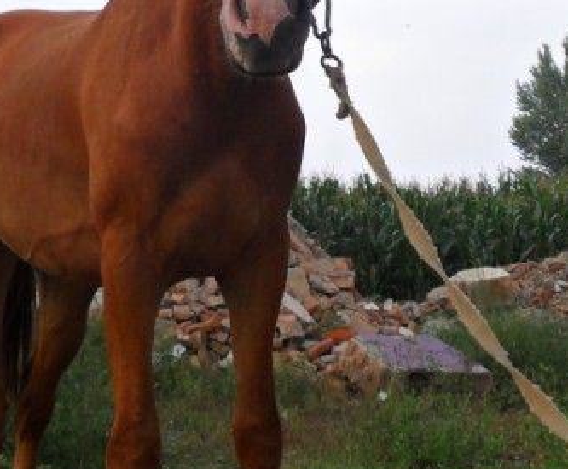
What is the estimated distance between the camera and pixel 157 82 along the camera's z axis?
4088mm

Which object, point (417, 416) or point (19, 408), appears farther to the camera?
point (417, 416)

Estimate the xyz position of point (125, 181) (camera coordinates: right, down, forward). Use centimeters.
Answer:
(-47, -16, 407)

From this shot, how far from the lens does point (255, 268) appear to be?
418cm

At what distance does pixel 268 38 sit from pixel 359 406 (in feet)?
20.8

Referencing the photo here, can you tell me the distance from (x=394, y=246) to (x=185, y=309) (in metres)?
7.86

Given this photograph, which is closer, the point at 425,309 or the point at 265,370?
the point at 265,370

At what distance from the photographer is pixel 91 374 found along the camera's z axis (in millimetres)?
8382

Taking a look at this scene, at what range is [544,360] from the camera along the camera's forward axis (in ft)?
35.2

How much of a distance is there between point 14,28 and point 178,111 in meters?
2.50

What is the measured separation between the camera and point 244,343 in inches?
165

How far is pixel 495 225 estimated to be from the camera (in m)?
22.1

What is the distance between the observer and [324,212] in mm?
20566

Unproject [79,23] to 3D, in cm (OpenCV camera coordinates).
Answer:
(-85, -88, 569)

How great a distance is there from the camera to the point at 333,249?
20374mm

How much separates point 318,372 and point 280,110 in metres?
6.81

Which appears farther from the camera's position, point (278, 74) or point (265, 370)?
point (265, 370)

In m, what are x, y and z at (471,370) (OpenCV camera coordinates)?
(1.35, 0.98, 10.19)

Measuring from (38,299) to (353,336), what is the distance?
538 cm

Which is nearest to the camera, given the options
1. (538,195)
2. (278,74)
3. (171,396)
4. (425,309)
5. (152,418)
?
(278,74)

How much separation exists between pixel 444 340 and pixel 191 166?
27.2ft

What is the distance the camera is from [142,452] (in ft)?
13.6

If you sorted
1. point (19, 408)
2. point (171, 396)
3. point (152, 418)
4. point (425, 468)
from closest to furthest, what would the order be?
1. point (152, 418)
2. point (19, 408)
3. point (425, 468)
4. point (171, 396)
